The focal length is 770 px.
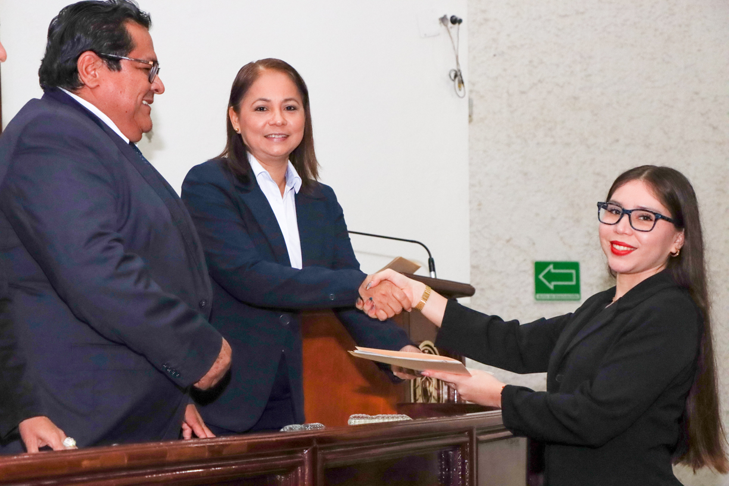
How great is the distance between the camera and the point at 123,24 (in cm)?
198

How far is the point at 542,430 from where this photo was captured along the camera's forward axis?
1789mm

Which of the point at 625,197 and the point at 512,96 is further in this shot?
the point at 512,96

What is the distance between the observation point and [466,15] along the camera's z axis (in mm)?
5023

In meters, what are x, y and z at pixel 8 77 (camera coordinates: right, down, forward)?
(-1.57, -0.73, 3.42)

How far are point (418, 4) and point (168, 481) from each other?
4051mm

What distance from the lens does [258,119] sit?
253cm

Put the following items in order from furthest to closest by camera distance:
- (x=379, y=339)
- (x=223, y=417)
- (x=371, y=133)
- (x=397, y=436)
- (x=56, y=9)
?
(x=371, y=133) → (x=56, y=9) → (x=379, y=339) → (x=223, y=417) → (x=397, y=436)

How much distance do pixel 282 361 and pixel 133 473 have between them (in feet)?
3.43

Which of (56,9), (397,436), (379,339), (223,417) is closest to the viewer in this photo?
(397,436)

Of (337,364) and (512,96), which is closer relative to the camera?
(337,364)

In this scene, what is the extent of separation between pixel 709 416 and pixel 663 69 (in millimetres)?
4126

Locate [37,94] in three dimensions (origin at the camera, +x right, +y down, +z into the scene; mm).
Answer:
(-1469, -667, 3475)

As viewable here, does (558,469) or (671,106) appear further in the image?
(671,106)

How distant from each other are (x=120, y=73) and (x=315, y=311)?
98cm

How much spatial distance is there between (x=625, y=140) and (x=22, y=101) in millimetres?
3796

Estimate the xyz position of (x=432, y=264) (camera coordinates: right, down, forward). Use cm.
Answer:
(32, 10, 364)

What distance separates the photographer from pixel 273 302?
2252 millimetres

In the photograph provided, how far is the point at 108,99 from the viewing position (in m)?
1.96

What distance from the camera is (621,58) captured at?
533 cm

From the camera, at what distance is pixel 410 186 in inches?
187

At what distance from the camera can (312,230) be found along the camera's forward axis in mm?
2525

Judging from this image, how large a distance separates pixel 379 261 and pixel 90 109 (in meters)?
2.83
